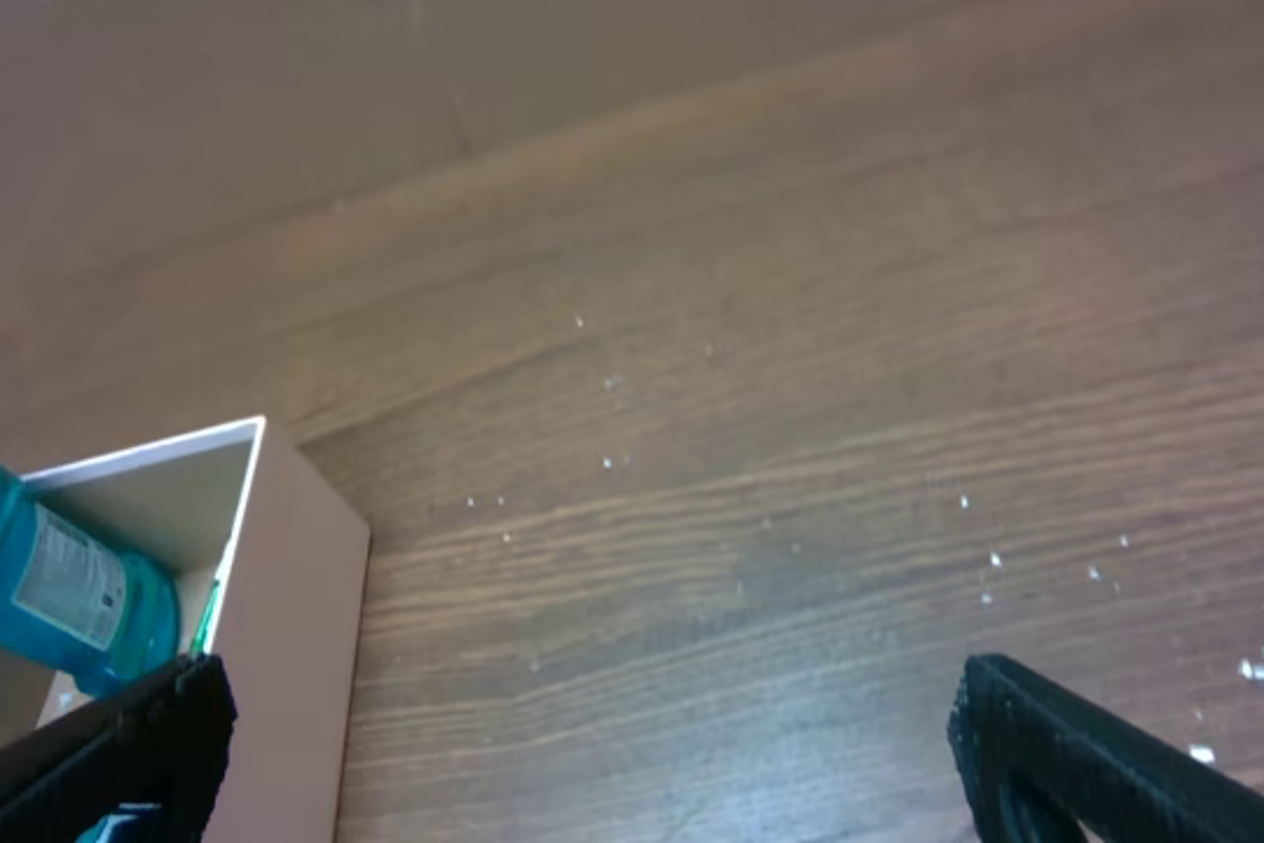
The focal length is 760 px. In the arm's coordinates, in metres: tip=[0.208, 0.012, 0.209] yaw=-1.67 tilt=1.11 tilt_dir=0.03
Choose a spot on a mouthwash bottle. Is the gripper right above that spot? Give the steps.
Mouthwash bottle: at (3, 574)
Where the gripper would land: below the image
Error right in the image ≈ -0.289 m
Error up in the image ≈ 0.112 m
Image right, in the arm's axes = (cos(yaw), sin(yaw)) = (cos(-1.67), sin(-1.67)) = (-0.099, -0.995)
Image up, in the arm's axes = (-sin(yaw), cos(yaw)) = (0.995, -0.099)
Move = error right × image right + error up × image up = -0.289 × (-0.099, -0.995) + 0.112 × (0.995, -0.099) = (0.140, 0.276) m
Goal = tip + move = (0.208, 0.012) + (0.140, 0.276) = (0.348, 0.288) m
Distance to move = √(0.140² + 0.276²) = 0.309 m
Lined up (within 0.02 m)? 0.309 ≥ 0.02, so no
